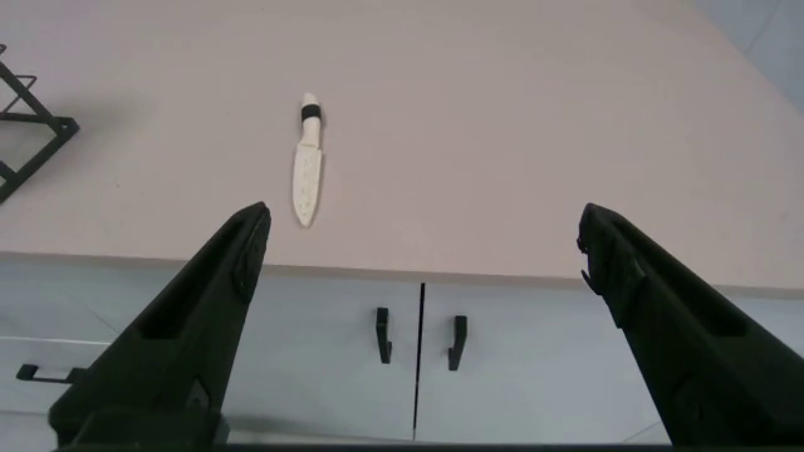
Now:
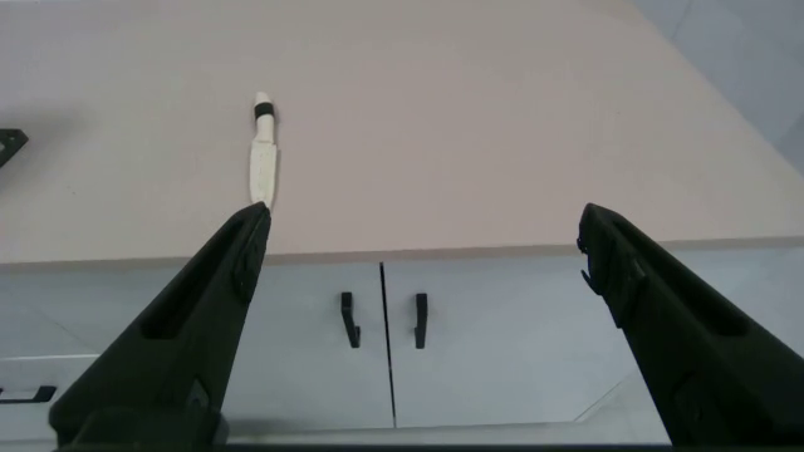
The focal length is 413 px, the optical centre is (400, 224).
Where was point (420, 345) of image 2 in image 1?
[453, 367]
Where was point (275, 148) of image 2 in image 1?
[320, 153]
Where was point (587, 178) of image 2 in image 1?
[653, 209]
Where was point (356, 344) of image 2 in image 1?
[386, 360]
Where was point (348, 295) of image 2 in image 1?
[384, 311]
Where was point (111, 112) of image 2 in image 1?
[160, 105]
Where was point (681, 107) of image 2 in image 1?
[762, 135]
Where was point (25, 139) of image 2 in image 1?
[77, 128]
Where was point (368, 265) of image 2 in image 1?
[409, 284]
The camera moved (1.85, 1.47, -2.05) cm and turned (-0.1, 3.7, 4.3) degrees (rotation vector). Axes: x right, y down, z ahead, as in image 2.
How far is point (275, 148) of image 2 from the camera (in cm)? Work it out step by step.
Same point in image 1: (320, 153)
Lens distortion: small
With the camera's turn undone = (320, 153) rotated by (0.1, -3.7, -4.3) degrees = (287, 158)
Disparity in x = 287 - 275 = 12 px
Pixels from centre = 287 - 400 = -113 px
Depth = (focal length × move right - pixels from centre × move ahead) / disparity = (413 × 1.85 - (-113) × (-2.05)) / 12 = (764.05 - 231.65) / 12 = 532.4 / 12 = 44.4 cm
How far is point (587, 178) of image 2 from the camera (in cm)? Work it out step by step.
Same point in image 1: (653, 209)
Lens distortion: small
With the camera's turn undone = (653, 209) rotated by (0.1, -3.7, -4.3) degrees = (616, 192)
Disparity in x = 616 - 587 = 29 px
Pixels from centre = 616 - 400 = 216 px
Depth = (focal length × move right - pixels from centre × move ahead) / disparity = (413 × 1.85 - 216 × (-2.05)) / 29 = (764.05 - (-442.8)) / 29 = 1206.85 / 29 = 41.6 cm
